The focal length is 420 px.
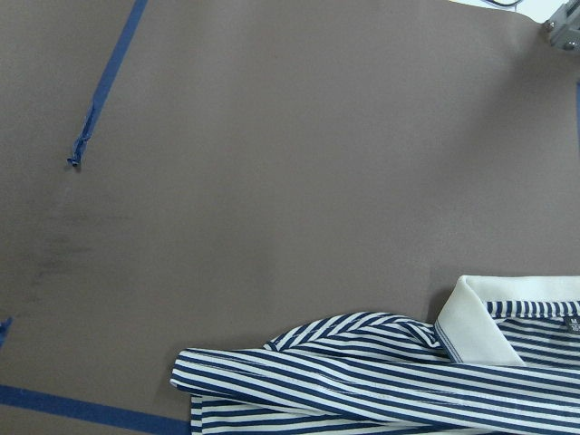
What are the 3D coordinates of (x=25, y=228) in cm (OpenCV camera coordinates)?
(-17.5, 0.6, 27.9)

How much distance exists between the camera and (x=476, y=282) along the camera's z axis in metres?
0.29

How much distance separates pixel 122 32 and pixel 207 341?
0.26 m

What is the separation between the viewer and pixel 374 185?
1.058ft

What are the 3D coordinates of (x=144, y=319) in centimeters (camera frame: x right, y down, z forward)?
(-9.3, 6.3, 26.8)

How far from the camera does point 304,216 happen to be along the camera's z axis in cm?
30.7

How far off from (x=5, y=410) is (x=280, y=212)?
205mm

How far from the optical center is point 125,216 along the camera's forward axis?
11.42 inches

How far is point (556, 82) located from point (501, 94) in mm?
62

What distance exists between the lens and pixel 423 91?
360mm

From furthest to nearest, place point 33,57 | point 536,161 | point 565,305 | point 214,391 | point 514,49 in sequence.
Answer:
point 514,49, point 536,161, point 33,57, point 565,305, point 214,391

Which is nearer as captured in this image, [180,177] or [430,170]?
[180,177]

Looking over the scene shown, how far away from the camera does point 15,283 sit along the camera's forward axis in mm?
266

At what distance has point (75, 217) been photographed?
0.28m

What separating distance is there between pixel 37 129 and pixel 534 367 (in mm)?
385

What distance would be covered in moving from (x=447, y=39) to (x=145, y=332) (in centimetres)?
35.3

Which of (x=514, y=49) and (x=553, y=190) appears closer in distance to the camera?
(x=553, y=190)

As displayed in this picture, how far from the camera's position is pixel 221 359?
25.9 centimetres

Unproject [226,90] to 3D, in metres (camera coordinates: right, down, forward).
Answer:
(-0.051, -0.103, 0.336)

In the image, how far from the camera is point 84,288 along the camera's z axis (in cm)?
27.0

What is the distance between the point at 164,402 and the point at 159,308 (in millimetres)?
57

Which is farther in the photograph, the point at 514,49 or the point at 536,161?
the point at 514,49

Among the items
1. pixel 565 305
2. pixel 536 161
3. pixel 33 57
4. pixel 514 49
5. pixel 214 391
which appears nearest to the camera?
pixel 214 391
